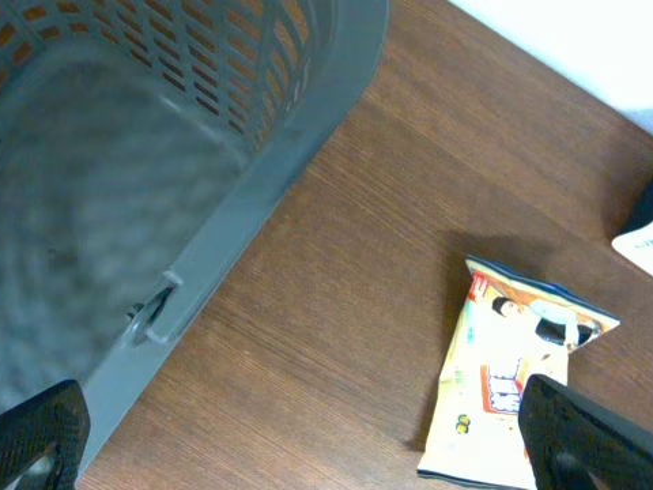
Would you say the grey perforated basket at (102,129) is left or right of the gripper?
left
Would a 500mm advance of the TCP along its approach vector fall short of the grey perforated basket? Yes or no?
no
